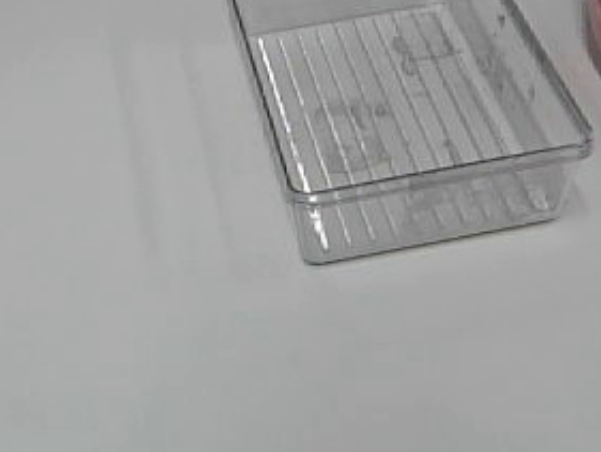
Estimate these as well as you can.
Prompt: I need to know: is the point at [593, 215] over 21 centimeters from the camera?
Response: yes

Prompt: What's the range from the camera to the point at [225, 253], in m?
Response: It's 0.480 meters away.

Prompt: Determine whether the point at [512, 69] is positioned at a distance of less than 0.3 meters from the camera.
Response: no

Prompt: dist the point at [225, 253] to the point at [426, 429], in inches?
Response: Roughly 5.0 inches.

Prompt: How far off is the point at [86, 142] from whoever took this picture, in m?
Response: It's roughly 0.533 meters from the lens.

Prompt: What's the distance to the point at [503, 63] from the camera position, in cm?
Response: About 53.1 centimeters.

